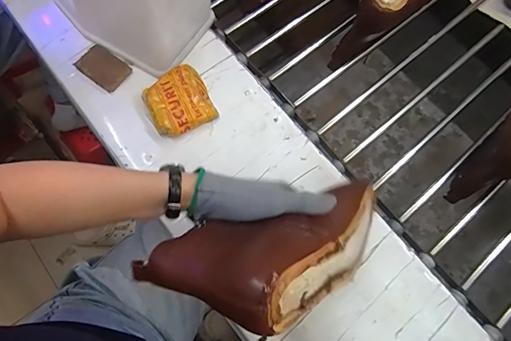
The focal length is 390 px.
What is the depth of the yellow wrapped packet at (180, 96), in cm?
55.5
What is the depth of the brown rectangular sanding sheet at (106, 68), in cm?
57.4
